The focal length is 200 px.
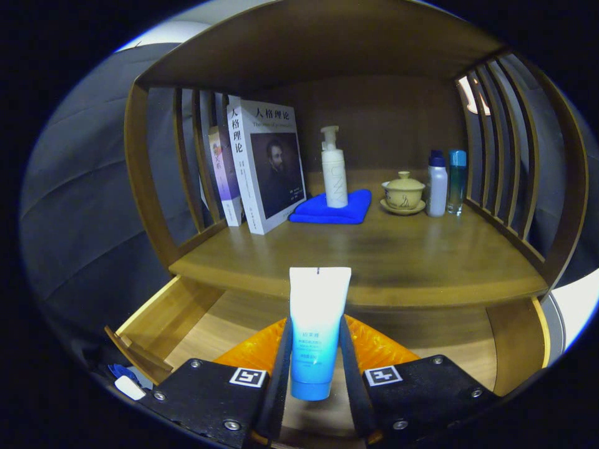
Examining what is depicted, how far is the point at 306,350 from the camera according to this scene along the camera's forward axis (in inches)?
4.28

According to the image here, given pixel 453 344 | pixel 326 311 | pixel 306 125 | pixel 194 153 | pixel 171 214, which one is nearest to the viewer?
pixel 326 311

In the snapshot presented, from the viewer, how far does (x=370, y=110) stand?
378 mm

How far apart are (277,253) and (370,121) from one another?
0.385m

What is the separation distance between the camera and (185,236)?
80.9cm

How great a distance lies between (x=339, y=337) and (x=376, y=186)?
41.9cm

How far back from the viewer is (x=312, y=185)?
1.648 feet

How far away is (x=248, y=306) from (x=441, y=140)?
57.0cm

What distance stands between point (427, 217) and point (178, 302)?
46.0 cm

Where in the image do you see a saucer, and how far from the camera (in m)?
[404, 211], 0.330 m

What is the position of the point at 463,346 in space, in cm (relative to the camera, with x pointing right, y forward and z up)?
(22.3, 15.8, -19.1)

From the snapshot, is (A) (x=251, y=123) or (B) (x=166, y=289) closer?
(B) (x=166, y=289)

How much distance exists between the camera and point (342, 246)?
0.270 meters

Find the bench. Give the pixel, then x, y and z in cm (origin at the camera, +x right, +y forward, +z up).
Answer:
[395, 262], at (11.1, 21.3, -4.9)

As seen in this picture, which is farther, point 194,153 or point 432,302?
point 194,153

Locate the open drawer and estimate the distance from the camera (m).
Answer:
(171, 312), 0.248 m

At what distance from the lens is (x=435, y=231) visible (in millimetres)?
264

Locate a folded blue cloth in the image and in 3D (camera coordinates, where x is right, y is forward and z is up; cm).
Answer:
(336, 214), at (6.4, 35.1, 2.0)

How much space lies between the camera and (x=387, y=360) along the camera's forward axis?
0.068 meters

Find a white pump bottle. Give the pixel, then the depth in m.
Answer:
(335, 168), 0.366 m

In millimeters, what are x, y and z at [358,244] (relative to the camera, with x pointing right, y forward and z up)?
(80, 269, -30)

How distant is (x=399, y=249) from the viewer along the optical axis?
0.780 feet
